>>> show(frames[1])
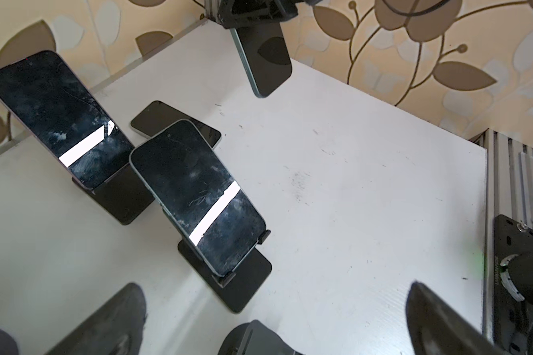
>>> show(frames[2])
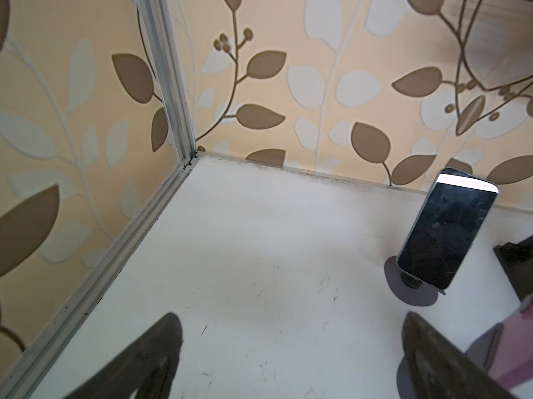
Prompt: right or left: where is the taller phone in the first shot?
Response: left

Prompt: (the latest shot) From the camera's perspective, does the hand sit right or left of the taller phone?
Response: left

